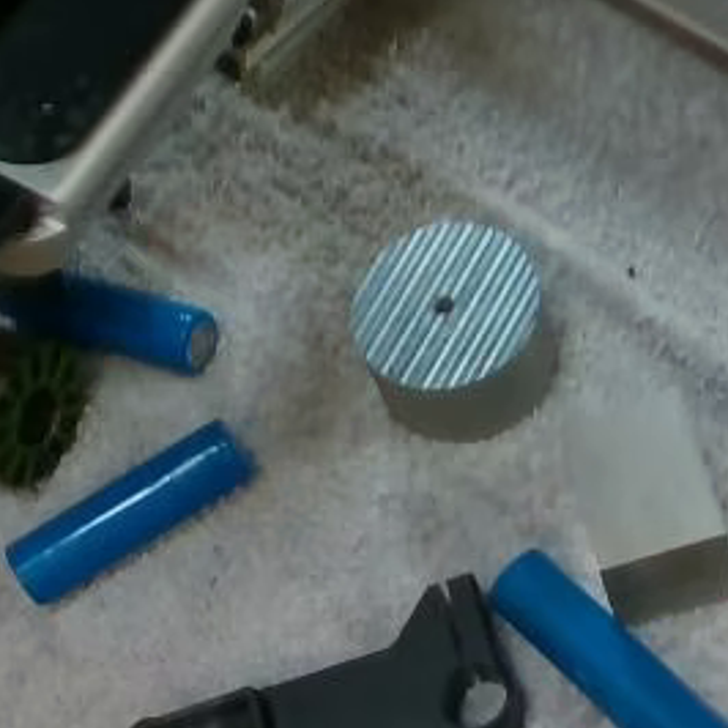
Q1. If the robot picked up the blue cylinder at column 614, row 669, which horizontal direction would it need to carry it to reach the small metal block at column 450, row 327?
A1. Left

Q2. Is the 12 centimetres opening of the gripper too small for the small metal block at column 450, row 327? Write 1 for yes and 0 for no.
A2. 0

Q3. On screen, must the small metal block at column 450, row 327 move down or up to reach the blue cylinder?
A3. Down

